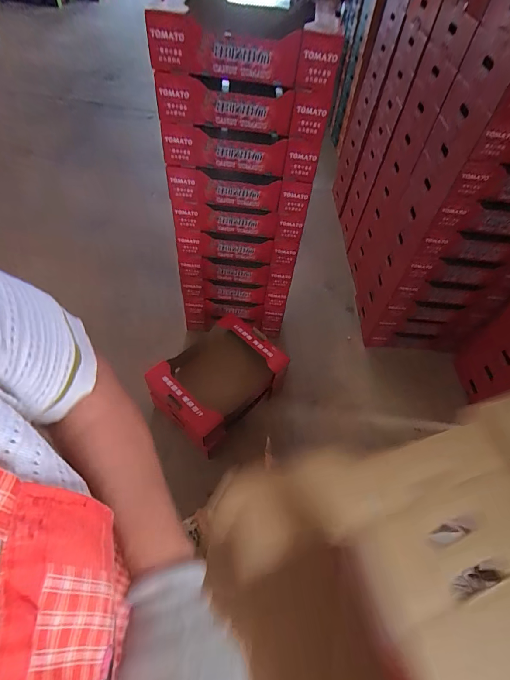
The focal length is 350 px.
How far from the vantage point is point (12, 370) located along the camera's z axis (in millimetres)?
206

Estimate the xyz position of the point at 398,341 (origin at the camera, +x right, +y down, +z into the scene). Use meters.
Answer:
(0.607, 0.005, 1.465)

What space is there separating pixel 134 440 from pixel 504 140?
1044 mm

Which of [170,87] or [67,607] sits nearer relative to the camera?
[67,607]

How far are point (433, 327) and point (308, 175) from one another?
818 millimetres

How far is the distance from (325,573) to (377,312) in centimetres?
113.5

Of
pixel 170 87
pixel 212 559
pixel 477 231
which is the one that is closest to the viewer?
pixel 212 559

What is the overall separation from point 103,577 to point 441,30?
1688mm

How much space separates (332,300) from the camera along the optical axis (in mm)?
1671

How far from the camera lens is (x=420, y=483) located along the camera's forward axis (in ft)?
1.39

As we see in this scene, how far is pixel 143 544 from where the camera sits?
0.25 meters

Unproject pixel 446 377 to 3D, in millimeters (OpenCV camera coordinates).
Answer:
(760, 148, 1375)

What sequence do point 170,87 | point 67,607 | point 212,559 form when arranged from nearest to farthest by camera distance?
point 67,607 → point 212,559 → point 170,87

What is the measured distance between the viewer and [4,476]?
6.36 inches

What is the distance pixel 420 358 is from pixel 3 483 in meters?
1.52

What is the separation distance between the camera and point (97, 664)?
0.19 metres

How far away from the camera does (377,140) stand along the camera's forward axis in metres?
1.72

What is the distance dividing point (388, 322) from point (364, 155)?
105.2 centimetres

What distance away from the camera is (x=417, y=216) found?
1.15 metres

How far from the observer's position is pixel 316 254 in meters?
1.68

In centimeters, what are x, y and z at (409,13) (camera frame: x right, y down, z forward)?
(61.5, -130.1, 138.4)

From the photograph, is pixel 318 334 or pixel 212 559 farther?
pixel 318 334

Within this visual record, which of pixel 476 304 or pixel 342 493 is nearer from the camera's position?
pixel 342 493
